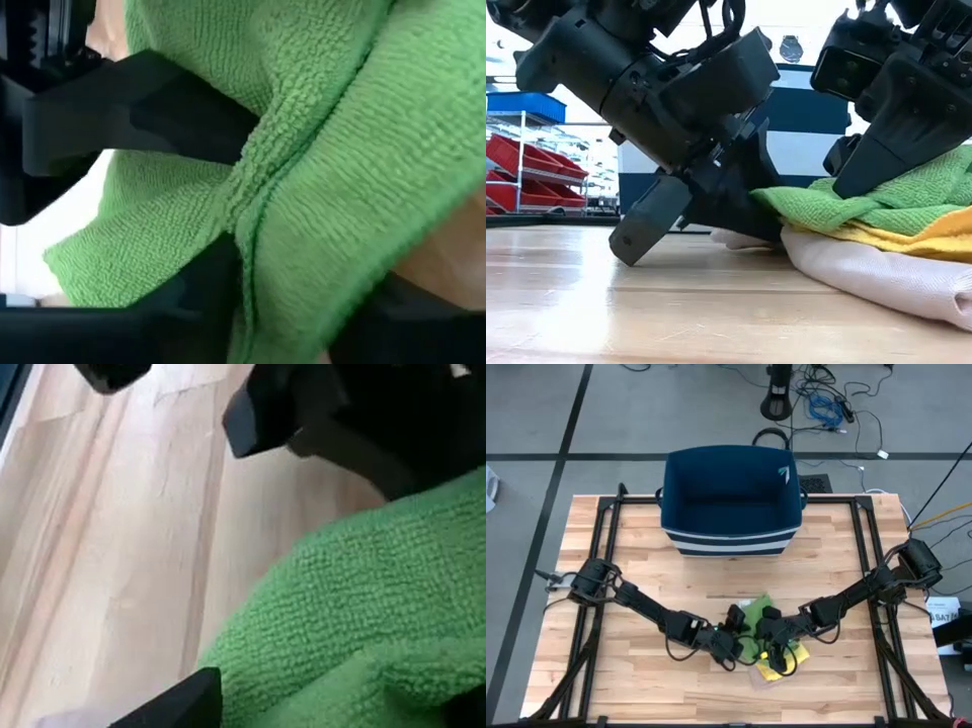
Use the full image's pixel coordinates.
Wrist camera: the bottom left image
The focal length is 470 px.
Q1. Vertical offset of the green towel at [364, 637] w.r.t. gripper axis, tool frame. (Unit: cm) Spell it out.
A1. One centimetre up

